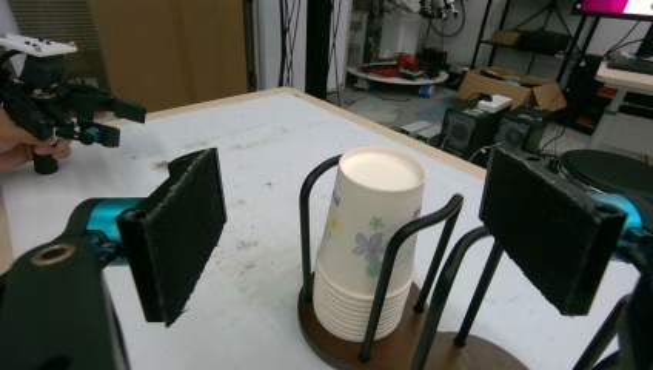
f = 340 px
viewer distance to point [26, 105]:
36cm.
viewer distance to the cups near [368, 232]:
19cm.
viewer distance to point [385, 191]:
18cm.
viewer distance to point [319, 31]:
144cm.
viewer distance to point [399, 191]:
18cm.
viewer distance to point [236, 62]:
195cm.
